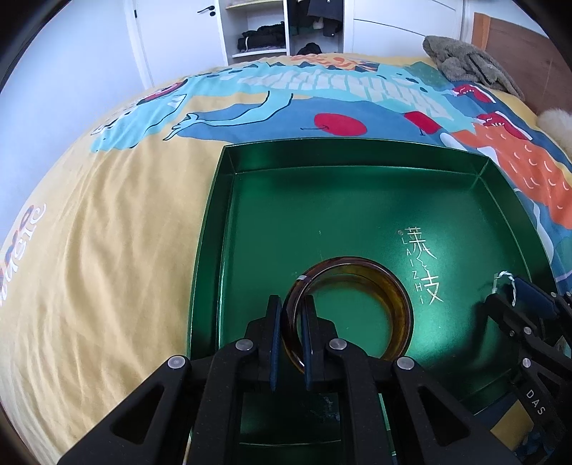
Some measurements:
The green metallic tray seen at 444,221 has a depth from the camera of 15.9 centimetres.
